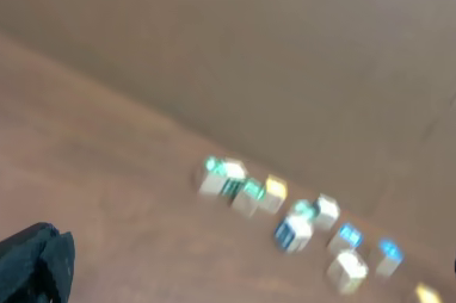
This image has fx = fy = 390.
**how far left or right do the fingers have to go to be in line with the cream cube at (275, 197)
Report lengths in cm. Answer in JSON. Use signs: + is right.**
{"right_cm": 3.2}

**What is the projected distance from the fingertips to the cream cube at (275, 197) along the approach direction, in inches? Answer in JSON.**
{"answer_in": 13.6}

